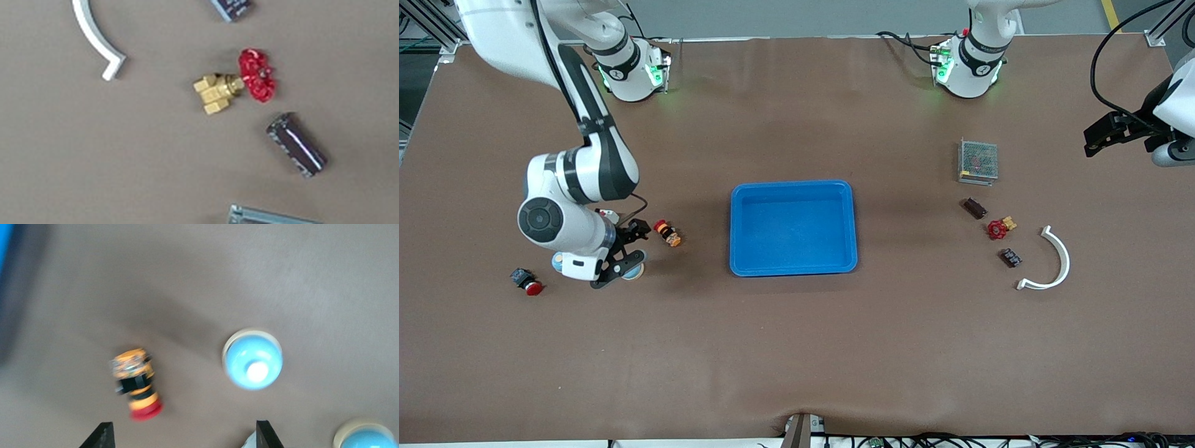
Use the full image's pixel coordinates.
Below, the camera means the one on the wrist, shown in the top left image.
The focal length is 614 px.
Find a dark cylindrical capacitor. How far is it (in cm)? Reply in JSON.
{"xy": [297, 147], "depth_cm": 58.6}
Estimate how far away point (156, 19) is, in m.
0.601
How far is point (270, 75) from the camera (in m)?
0.599
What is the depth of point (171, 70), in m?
0.610
